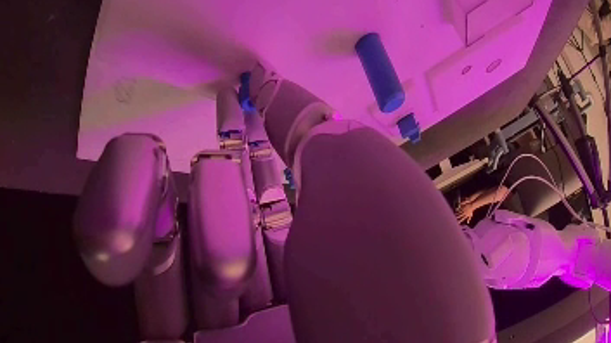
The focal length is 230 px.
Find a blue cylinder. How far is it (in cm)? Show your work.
Position in the image: (388, 92)
Edges: (365, 35), (396, 110)
Size in the image = √((396 - 365)² + (110 - 35)²) = 81 px
Physical size ≈ 4.3 cm
Depth = focal length × physical size / size in the image = 230 × 4.3 / 81 = 12.2 cm
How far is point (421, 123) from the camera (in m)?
0.321
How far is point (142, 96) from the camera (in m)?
0.124
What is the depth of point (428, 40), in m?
0.167
